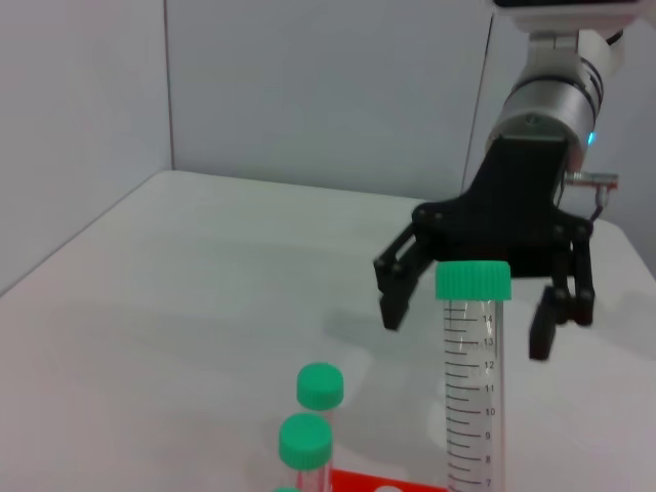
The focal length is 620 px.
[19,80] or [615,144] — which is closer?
[19,80]

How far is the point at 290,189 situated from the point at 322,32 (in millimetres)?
184

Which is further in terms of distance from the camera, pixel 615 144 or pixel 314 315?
pixel 615 144

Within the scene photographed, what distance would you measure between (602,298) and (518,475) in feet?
0.854

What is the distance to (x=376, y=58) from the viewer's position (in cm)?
71.0

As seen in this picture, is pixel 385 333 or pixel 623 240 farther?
pixel 623 240

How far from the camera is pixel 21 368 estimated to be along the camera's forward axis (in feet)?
1.421

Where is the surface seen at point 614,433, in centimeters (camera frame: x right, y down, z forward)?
(19.6, 12.3, 42.1)

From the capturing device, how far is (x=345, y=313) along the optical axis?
526 millimetres

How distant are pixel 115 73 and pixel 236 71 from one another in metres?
0.154

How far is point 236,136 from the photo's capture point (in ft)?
2.525

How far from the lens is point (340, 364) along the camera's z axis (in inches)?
18.24

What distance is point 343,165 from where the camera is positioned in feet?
2.536

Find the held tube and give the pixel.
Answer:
[469, 390]

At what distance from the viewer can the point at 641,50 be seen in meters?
0.677

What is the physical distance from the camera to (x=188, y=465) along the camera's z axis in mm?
368

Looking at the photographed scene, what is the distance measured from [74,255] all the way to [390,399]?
0.324m

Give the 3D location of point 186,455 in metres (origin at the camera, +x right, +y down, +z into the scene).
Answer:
(-0.080, 0.123, 0.375)
